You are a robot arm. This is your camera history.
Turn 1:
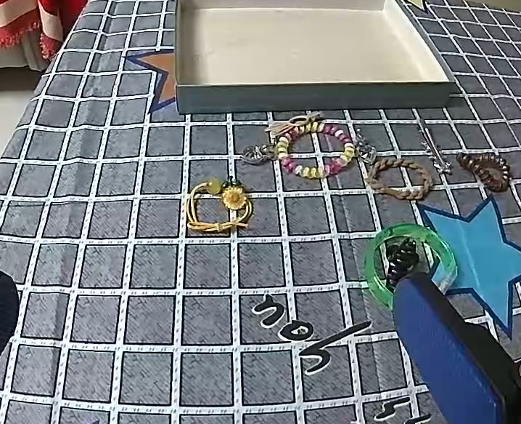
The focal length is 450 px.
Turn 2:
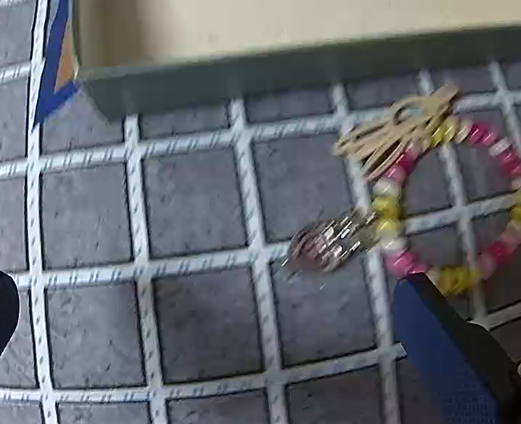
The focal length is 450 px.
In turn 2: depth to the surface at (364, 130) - 0.126 m
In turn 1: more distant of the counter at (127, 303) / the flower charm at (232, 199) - The flower charm
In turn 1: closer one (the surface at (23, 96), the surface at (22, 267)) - The surface at (22, 267)
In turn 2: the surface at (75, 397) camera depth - 0.108 m
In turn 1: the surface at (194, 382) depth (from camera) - 0.274 m
